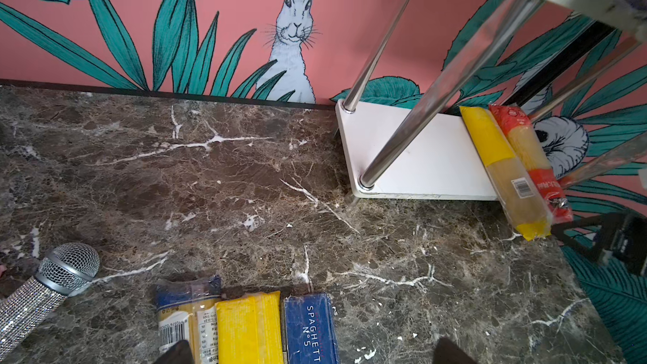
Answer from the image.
Would the fingertips go beyond being level with the glittery microphone at (x=24, y=303) if the gripper moved 10 centimetres the way it points?
no
In the photo, does the glittery microphone at (x=24, y=303) need to be moved right or left to come in line with the stationary gripper?
right
